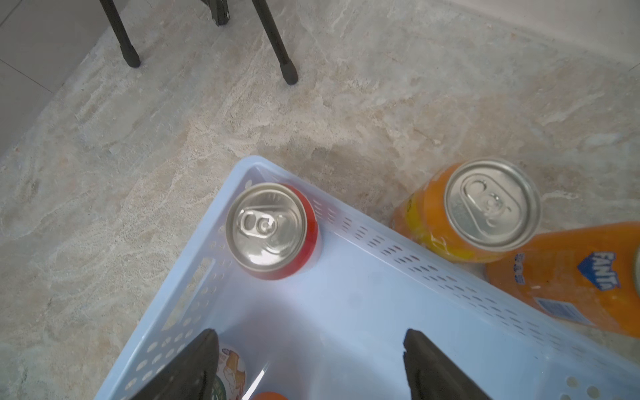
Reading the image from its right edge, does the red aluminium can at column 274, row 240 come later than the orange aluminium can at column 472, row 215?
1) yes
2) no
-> 1) yes
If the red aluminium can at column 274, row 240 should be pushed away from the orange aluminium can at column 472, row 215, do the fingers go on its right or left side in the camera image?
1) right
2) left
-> 1) right
